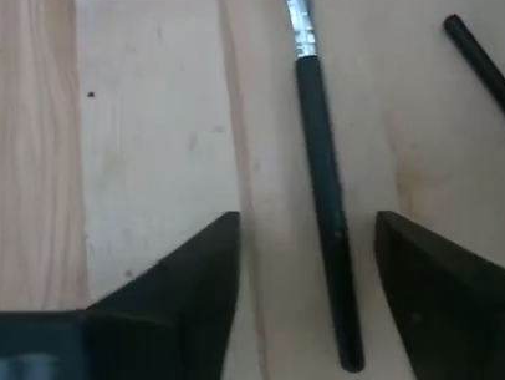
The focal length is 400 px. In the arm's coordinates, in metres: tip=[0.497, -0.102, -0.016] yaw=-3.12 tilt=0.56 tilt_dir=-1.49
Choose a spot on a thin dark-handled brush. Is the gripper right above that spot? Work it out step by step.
Thin dark-handled brush: pixel (320, 181)
Spot straight below the gripper: (315, 230)
Gap right in the image: about 0.000 m
Gap up in the image: about 0.011 m
Image right, in the arm's axes = (cos(yaw), sin(yaw)) = (cos(-3.12), sin(-3.12)) = (-1.000, -0.022)
Image up, in the arm's axes = (-sin(yaw), cos(yaw)) = (0.022, -1.000)
Move = gap right * image right + gap up * image up = 0.000 * (-1.000, -0.022) + 0.011 * (0.022, -1.000) = (0.000, -0.011) m
Target = tip + move = (0.497, -0.102) + (0.000, -0.011) = (0.497, -0.113) m
Length of the move = sqrt(0.000^2 + (-0.011)^2) = 0.011 m
Lined up (within 0.02 m)? 0.011 < 0.02, so yes
